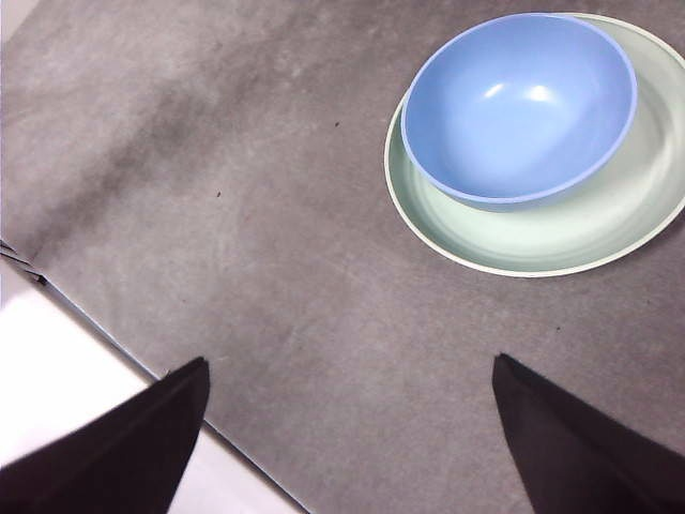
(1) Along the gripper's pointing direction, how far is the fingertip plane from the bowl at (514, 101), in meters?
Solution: Approximately 0.279m.
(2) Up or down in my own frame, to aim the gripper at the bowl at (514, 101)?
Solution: Up.
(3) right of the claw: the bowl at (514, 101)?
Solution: yes
